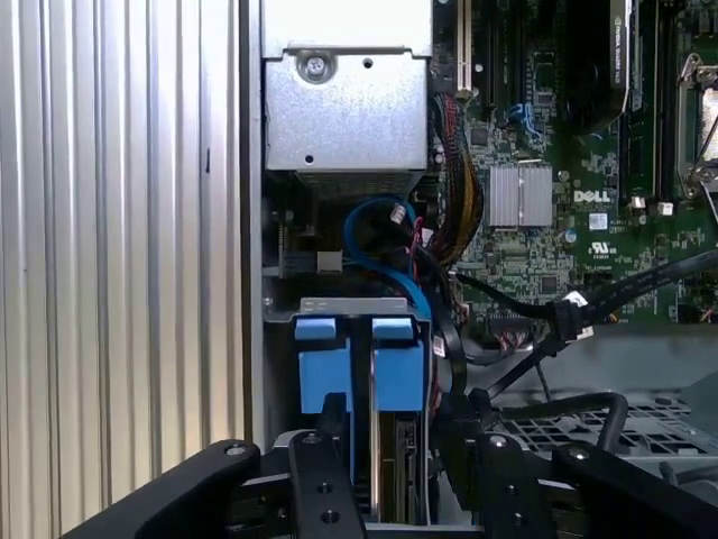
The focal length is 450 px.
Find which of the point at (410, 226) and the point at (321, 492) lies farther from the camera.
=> point at (410, 226)
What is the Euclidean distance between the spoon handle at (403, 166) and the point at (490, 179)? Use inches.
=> Spoon handle not found.
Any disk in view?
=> Yes.
